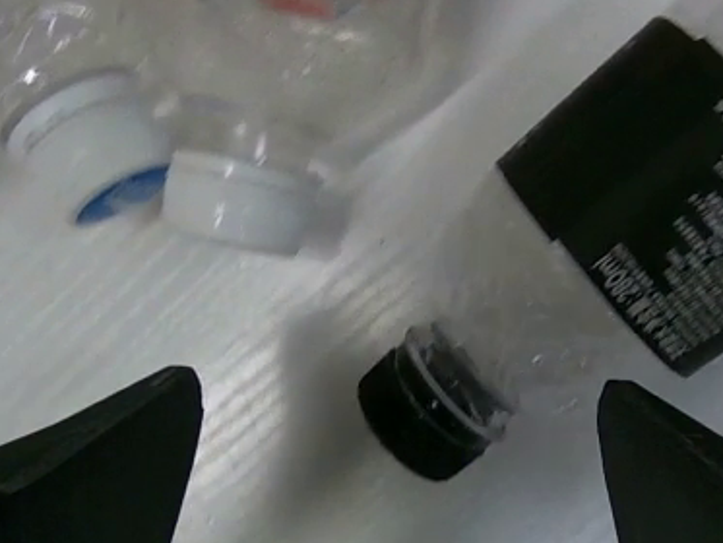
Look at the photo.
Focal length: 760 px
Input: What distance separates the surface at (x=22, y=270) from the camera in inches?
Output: 8.1
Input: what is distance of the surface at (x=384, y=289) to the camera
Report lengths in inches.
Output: 7.7
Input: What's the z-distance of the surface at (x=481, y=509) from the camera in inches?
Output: 7.5
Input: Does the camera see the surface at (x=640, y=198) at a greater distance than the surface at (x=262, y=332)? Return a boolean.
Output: False
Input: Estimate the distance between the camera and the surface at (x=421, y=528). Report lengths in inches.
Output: 7.6
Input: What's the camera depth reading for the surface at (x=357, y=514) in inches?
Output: 7.6
